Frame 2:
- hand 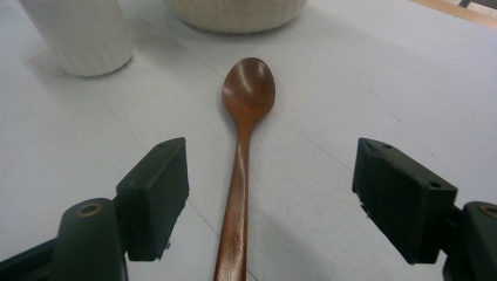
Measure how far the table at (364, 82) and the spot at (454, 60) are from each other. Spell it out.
One hundred twelve millimetres.

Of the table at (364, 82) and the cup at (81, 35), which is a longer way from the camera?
The table.

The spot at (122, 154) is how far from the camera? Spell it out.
One hundred seventy-four millimetres.

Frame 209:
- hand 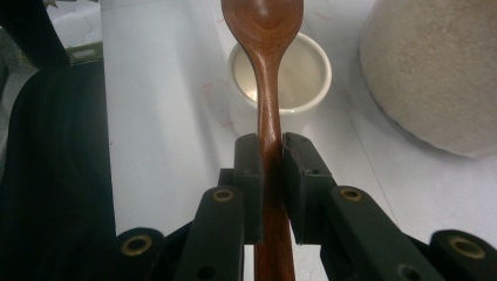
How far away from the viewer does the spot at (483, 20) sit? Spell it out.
One hundred seventeen millimetres.

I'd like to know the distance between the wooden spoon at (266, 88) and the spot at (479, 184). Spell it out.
Two hundred ten millimetres.

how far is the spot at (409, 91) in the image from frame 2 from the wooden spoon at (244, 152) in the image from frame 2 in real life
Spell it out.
One hundred sixty-four millimetres.

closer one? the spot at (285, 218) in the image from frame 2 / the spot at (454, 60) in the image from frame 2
The spot at (285, 218) in the image from frame 2.

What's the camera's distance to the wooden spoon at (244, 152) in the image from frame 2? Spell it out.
One hundred seventy millimetres.

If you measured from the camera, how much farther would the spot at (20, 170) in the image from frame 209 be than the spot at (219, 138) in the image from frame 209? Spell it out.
Fifty-one millimetres.

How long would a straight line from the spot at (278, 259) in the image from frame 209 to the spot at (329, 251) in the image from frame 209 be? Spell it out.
Nineteen millimetres.

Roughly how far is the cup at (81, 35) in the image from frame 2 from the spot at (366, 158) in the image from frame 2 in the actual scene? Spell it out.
Two hundred eleven millimetres.

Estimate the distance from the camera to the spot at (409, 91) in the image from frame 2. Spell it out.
Two hundred twenty-five millimetres.

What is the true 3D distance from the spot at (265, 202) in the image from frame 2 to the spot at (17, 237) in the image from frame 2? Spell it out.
One hundred thirty-eight millimetres.

